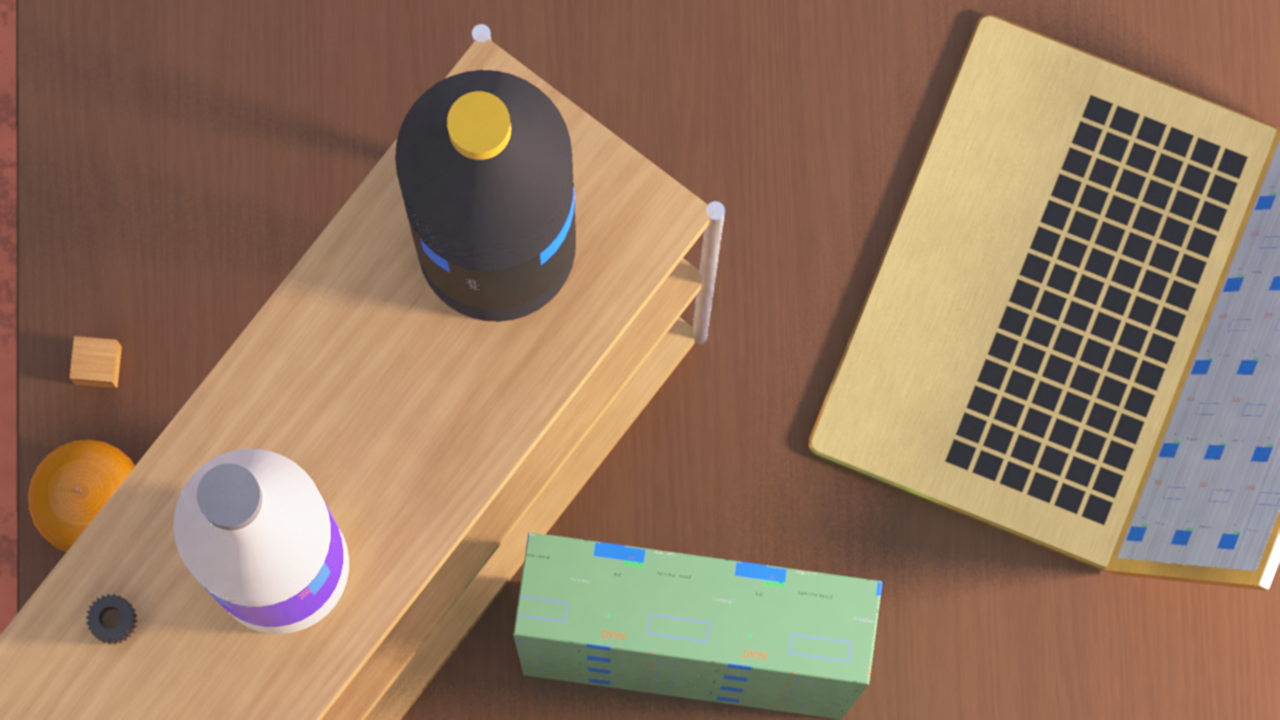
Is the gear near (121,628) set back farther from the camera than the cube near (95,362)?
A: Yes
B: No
B
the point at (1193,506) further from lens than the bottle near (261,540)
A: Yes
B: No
A
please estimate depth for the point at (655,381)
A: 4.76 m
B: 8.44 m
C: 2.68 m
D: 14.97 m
C
